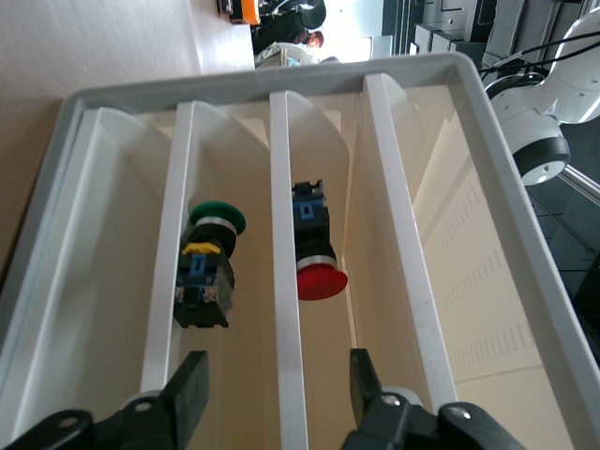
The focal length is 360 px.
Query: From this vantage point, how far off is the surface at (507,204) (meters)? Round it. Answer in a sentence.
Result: The z-distance from the camera to the surface at (507,204) is 0.20 m.
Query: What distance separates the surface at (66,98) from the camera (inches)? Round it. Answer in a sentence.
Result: The surface at (66,98) lies at roughly 10 in from the camera.
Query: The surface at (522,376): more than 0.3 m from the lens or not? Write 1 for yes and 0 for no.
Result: 0
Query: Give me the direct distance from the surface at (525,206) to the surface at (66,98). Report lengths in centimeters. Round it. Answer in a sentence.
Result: The straight-line distance between the surface at (525,206) and the surface at (66,98) is 31 cm.
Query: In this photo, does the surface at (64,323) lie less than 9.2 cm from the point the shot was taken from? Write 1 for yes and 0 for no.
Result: 0
